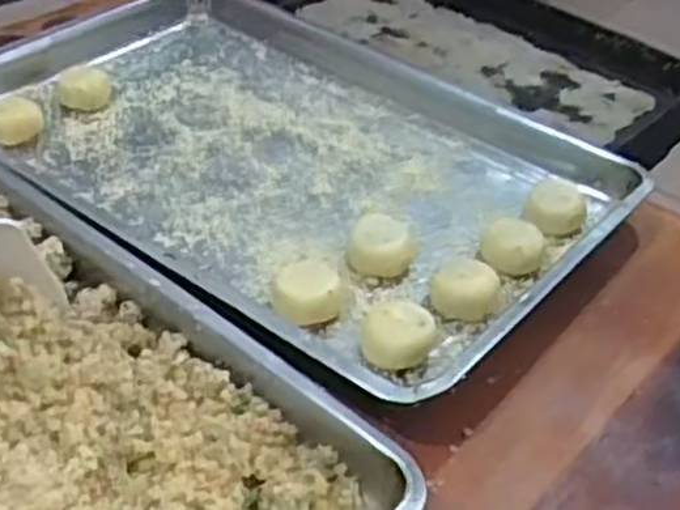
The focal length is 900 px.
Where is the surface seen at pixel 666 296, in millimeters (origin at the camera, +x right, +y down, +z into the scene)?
(273, 34, 757)

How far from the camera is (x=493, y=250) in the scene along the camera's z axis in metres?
0.751

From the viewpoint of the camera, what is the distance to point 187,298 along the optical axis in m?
0.628

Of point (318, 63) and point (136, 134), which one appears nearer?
point (136, 134)

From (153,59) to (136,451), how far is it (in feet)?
1.916

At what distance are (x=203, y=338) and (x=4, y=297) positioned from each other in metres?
0.130

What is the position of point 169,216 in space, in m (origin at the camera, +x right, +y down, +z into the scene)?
(-0.147, -0.033, 0.779)

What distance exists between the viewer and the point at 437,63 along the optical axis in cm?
131.9

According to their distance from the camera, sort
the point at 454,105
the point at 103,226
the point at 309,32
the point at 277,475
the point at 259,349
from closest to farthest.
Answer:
the point at 277,475, the point at 259,349, the point at 103,226, the point at 454,105, the point at 309,32

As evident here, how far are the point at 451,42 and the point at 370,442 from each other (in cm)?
91.3

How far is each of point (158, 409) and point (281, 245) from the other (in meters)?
0.242

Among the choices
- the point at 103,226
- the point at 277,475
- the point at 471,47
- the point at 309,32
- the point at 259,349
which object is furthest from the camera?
the point at 471,47

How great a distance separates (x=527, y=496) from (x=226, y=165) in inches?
16.52

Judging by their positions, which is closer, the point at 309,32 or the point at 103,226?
the point at 103,226

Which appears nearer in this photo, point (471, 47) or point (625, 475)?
point (625, 475)

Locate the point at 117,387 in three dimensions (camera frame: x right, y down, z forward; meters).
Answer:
(-0.134, 0.080, 0.544)

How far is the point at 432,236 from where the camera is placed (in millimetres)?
784

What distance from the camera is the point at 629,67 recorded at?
1291 mm

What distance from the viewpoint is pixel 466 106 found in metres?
0.942

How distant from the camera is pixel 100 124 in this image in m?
0.887

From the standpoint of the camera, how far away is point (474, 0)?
57.27 inches

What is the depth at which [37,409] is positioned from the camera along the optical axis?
507 mm

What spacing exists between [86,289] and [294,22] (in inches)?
20.39
